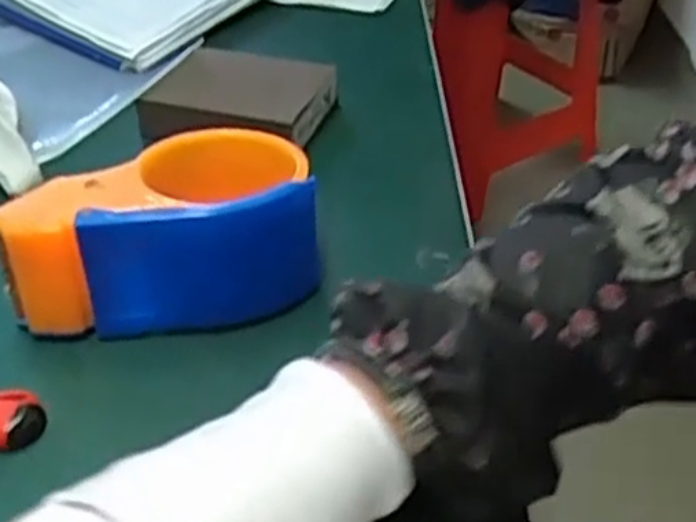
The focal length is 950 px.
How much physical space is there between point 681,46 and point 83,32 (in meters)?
2.122

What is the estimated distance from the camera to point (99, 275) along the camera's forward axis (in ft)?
1.303

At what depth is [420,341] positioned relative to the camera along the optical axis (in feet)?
0.944

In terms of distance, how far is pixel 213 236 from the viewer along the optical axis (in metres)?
0.396

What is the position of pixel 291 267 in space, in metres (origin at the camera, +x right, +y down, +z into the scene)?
(-0.025, 0.003, 0.421)

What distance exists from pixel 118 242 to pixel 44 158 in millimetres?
180

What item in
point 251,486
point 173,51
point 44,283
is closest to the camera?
point 251,486

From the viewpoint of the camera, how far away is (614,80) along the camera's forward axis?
8.075ft

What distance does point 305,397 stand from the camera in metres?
0.286

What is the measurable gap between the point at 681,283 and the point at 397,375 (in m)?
0.090

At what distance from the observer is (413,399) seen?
28.0 centimetres

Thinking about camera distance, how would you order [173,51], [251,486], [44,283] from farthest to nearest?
[173,51] > [44,283] > [251,486]

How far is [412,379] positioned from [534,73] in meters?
2.151

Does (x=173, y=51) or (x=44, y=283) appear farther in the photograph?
(x=173, y=51)

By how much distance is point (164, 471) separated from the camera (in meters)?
0.279

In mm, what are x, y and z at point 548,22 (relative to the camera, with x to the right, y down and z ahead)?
(526, -631, 2584)

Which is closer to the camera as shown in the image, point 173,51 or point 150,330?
point 150,330

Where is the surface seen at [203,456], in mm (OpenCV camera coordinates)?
(-43, 59, 281)

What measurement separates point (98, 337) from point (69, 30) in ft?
1.030

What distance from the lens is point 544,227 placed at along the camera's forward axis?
317 mm

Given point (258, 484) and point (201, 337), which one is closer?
point (258, 484)

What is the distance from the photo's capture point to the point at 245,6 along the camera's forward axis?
68.9 centimetres

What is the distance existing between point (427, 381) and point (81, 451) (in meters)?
0.168
